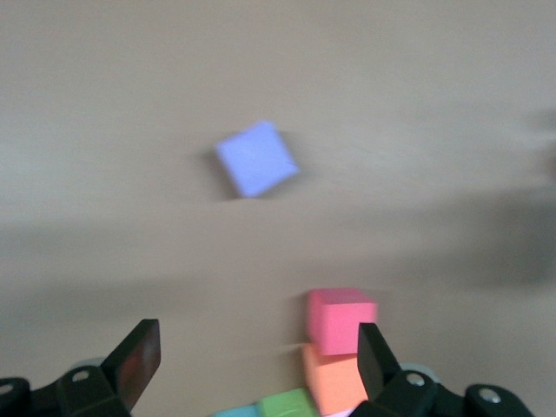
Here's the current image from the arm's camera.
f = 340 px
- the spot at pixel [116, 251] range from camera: 39.4 centimeters.
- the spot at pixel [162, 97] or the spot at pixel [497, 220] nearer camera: The spot at pixel [162, 97].
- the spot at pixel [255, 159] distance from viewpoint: 35.5 centimeters.
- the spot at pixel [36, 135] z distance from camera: 37.2 centimeters.
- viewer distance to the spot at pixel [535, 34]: 46.8 centimeters.
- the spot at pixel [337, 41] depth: 42.2 centimeters.
